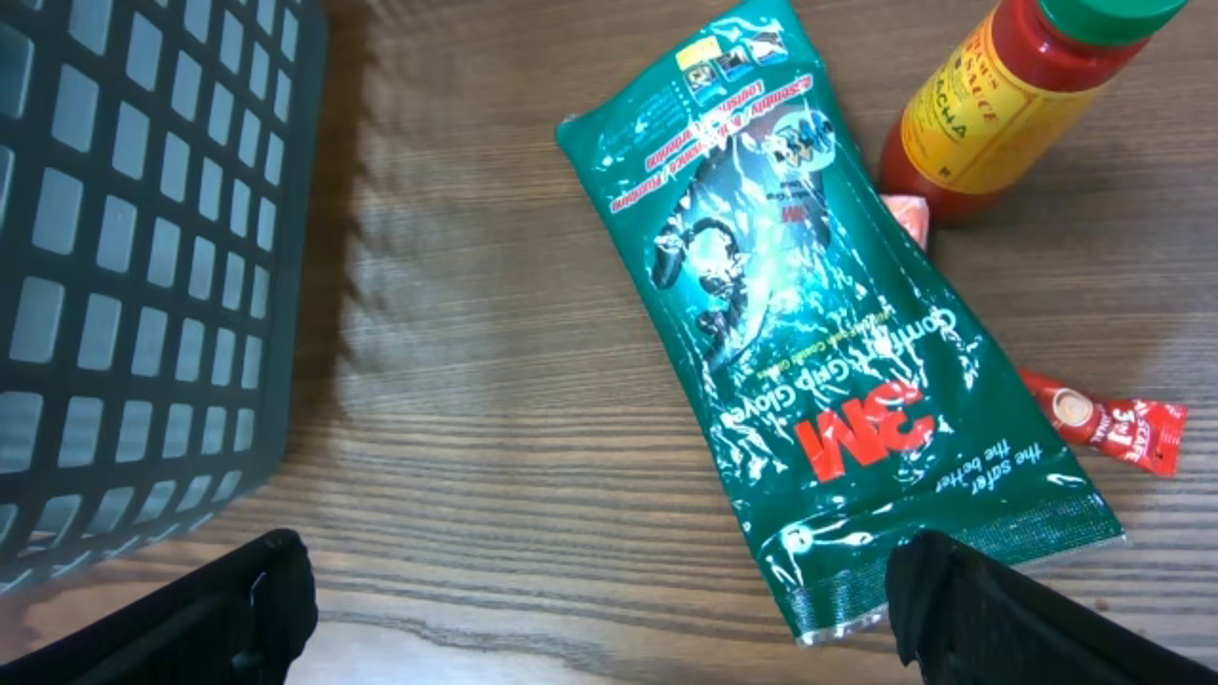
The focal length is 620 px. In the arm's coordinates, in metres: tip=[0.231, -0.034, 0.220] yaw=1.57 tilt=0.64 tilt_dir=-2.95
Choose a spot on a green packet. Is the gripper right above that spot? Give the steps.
Green packet: pixel (882, 436)
Going straight down, the gripper lands at: (670, 485)
Gap right in the picture ≈ 0.095 m
Gap up in the picture ≈ 0.024 m
Picture right, in the arm's axes = (cos(yaw), sin(yaw)) = (cos(1.57), sin(1.57)) = (0.001, 1.000)
Picture up, in the arm's axes = (-sin(yaw), cos(yaw)) = (-1.000, 0.001)
Move = gap right · picture right + gap up · picture up = 0.095 · (0.001, 1.000) + 0.024 · (-1.000, 0.001) = (-0.024, 0.095) m
Target = tip + move = (0.231, -0.034) + (-0.024, 0.095) = (0.207, 0.061) m
Length of the move = √((-0.024)² + 0.095²) = 0.098 m
Lined up (within 0.02 m)? 0.098 ≥ 0.02, so no
